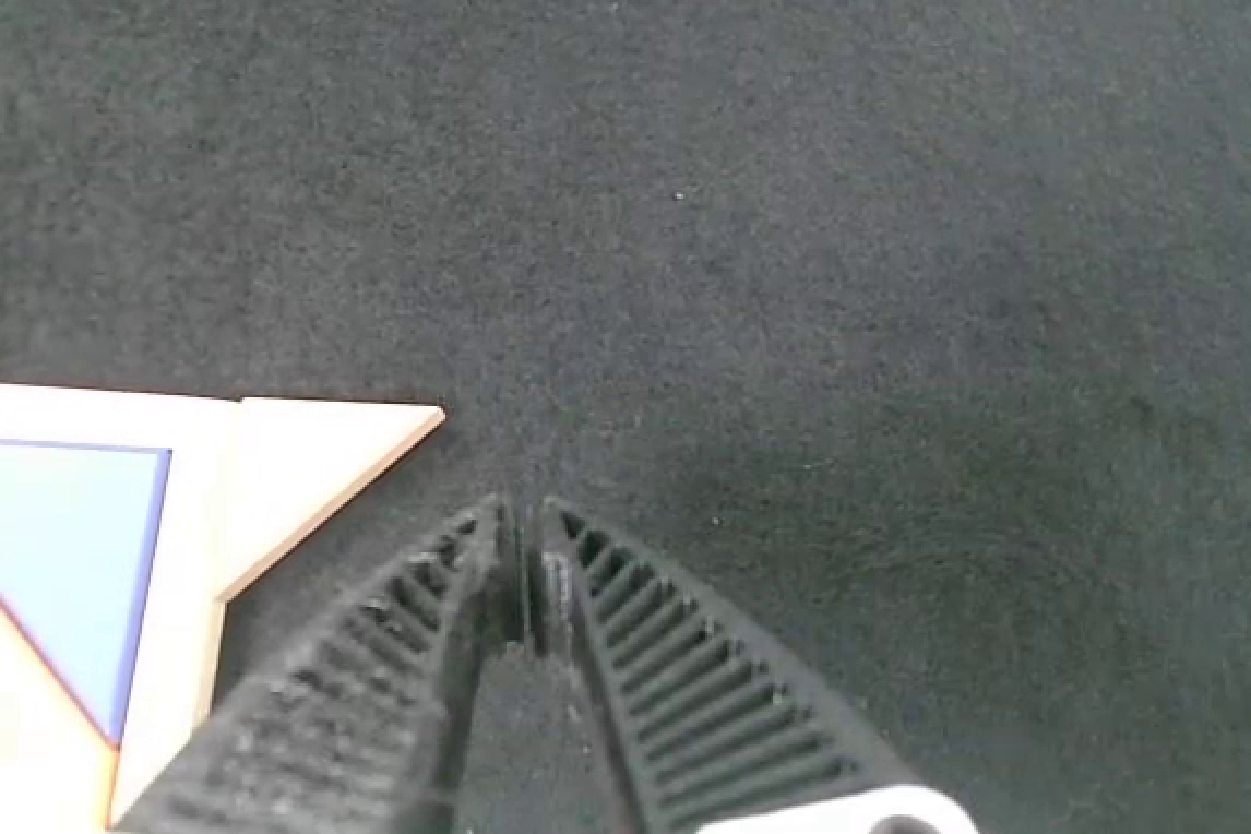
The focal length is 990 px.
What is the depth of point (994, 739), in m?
0.176
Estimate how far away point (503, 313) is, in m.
0.191
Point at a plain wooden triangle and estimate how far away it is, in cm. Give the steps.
Pixel: (319, 461)
Endpoints: (242, 399), (335, 509)
Size in the image = √((335 - 242)² + (509 - 399)²) = 144 px
True size ≈ 2.6 cm
Distance from the camera = focal length × true size / size in the image = 990 × 2.6 / 144 = 17.9 cm
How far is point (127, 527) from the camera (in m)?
0.168
